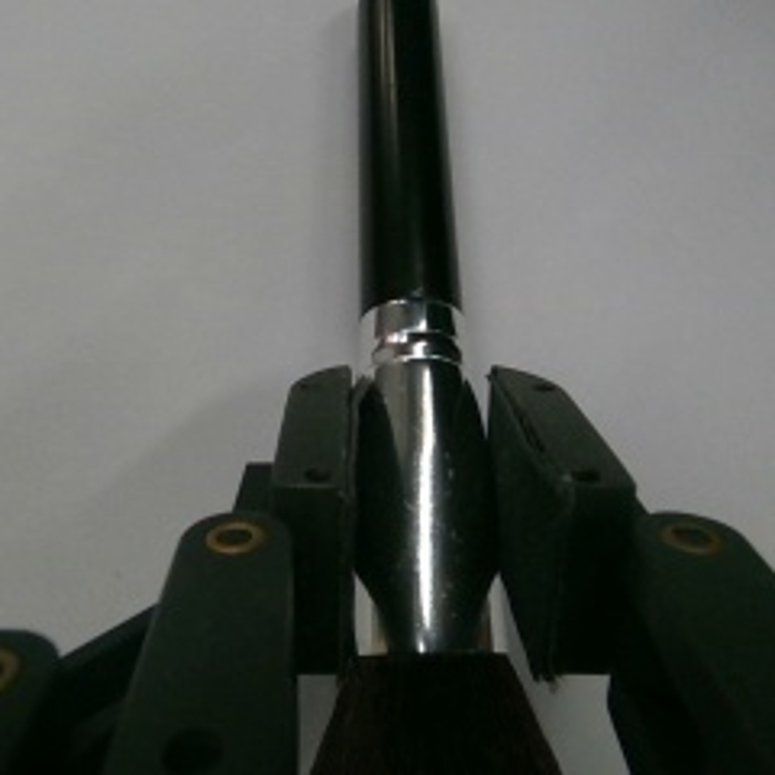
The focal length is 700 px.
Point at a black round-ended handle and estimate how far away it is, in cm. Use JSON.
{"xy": [408, 201], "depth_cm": 9.8}
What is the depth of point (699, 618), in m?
0.058
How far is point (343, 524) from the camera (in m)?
0.073
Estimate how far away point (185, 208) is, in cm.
13.1
